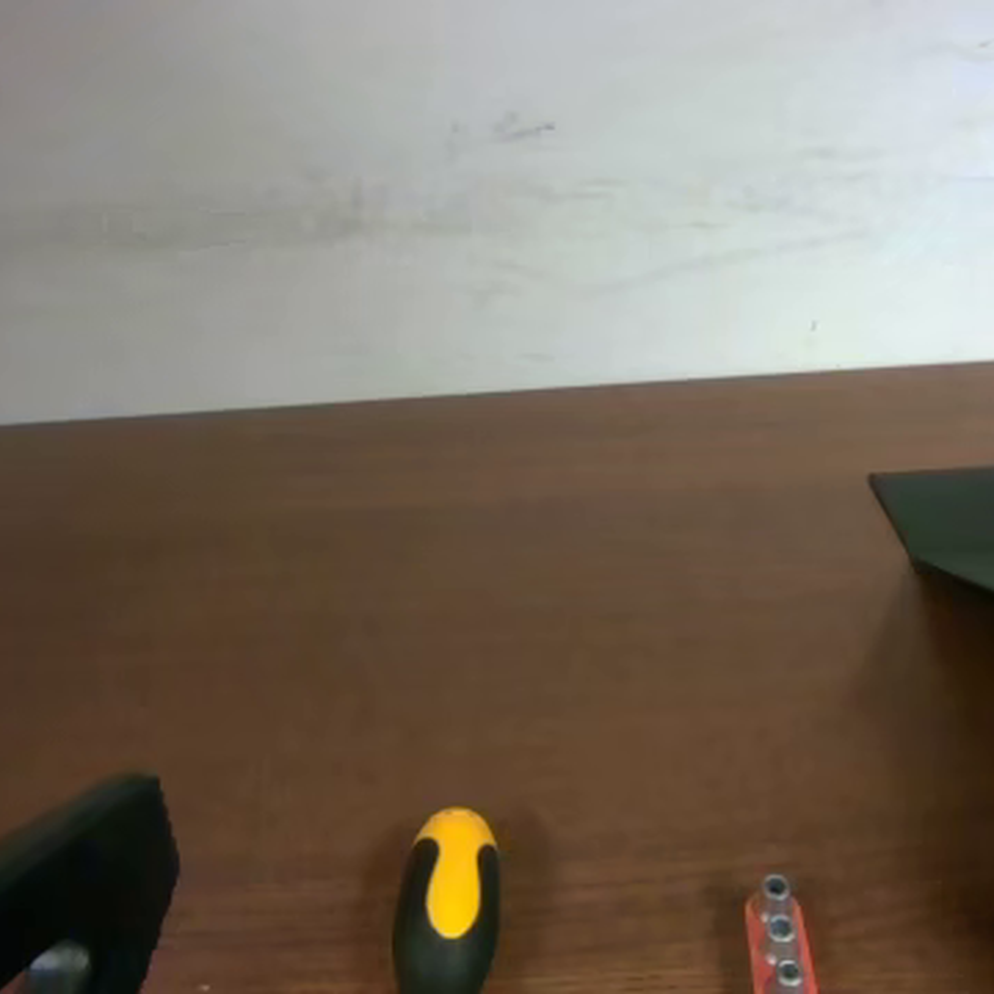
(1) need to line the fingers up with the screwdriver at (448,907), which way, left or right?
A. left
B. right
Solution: A
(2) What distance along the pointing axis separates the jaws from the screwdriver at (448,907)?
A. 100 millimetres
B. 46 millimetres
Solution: A
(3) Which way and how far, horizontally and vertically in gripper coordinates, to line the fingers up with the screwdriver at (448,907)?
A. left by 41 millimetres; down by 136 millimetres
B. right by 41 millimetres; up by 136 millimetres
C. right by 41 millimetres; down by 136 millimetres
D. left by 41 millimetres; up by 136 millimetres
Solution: A
